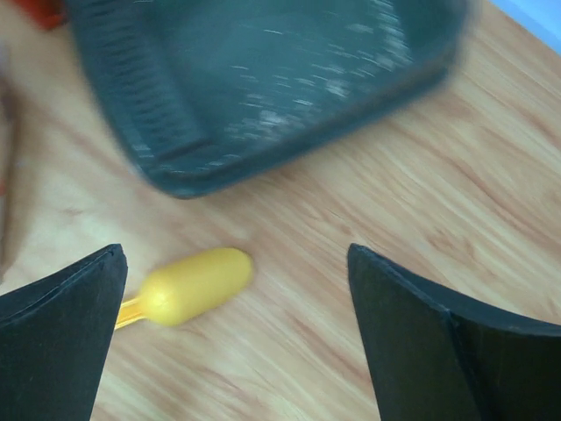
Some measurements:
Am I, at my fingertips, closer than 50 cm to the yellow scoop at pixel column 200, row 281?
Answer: Yes
